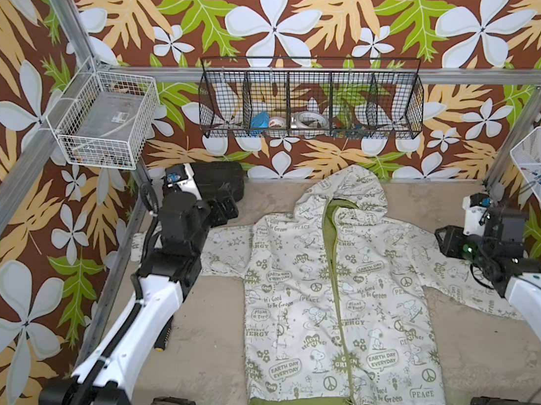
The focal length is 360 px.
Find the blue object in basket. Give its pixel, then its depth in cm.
(262, 120), 94.4 cm
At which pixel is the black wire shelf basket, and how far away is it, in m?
(259, 96), 0.977 m
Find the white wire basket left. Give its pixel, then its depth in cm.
(107, 120), 87.3 cm
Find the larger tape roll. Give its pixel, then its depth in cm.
(319, 120), 99.3 cm
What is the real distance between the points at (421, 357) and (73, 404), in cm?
72.7
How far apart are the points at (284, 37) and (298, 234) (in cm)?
53.8
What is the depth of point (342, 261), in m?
1.03
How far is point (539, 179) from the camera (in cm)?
89.5
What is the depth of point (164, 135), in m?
1.12
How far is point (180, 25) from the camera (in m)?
0.87
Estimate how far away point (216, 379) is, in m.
0.83
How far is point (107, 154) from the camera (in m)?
0.80
